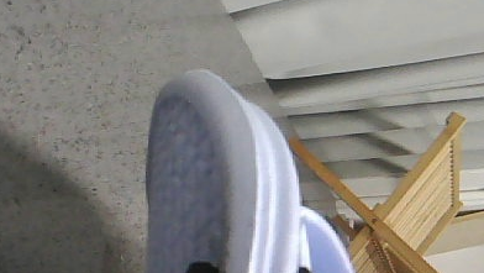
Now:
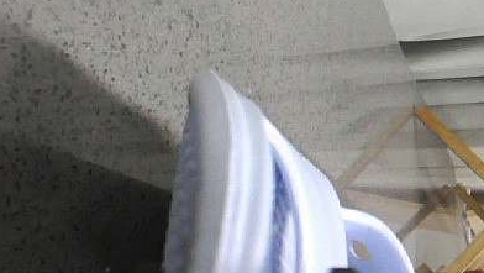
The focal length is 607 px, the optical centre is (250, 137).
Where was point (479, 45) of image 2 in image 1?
[338, 81]
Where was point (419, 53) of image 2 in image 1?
[286, 90]
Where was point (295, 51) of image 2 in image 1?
[144, 76]
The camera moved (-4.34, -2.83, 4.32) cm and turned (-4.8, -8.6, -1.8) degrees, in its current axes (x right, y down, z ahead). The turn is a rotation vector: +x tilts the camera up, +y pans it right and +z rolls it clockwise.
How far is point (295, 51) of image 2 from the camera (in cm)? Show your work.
In image 1: (144, 76)
Lens distortion: small
Corrected for the turn = (144, 76) rotated by (4.8, 8.6, 1.8) degrees = (238, 23)
Parallax in x = 238 - 295 = -57 px
Pixels from centre = 238 - 250 = -12 px
Depth = (focal length * move right - pixels from centre * move ahead) / parallax = (607 * (-4.34) - (-12) * 4.32) / (-57) = (-2634.38 - (-51.84)) / (-57) = -2582.54 / (-57) = 45.3 cm
